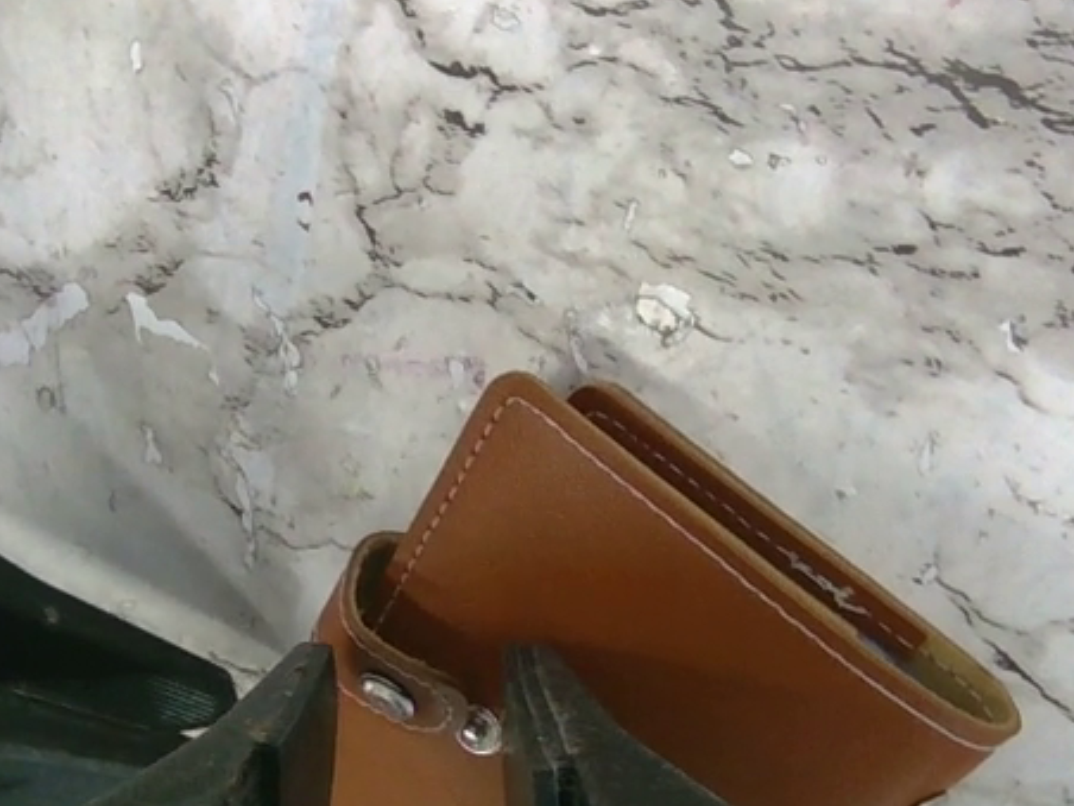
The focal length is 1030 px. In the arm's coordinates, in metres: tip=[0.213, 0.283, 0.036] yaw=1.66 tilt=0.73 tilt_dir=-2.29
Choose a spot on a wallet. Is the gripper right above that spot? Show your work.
Wallet: pixel (597, 548)
Spot straight below the gripper: (447, 644)
Offset right in the image ≈ 0.023 m
Offset up in the image ≈ 0.020 m
Image right, in the arm's axes = (cos(yaw), sin(yaw)) = (cos(1.66), sin(1.66)) = (-0.089, 0.996)
Image up, in the arm's axes = (-sin(yaw), cos(yaw)) = (-0.996, -0.089)
Move = offset right * image right + offset up * image up = 0.023 * (-0.089, 0.996) + 0.020 * (-0.996, -0.089) = (-0.022, 0.021) m
Target = tip + move = (0.213, 0.283) + (-0.022, 0.021) = (0.191, 0.304) m
Distance to move = sqrt((-0.022)^2 + 0.021^2) = 0.030 m
Lined up (within 0.02 m)? 0.030 >= 0.02, so no
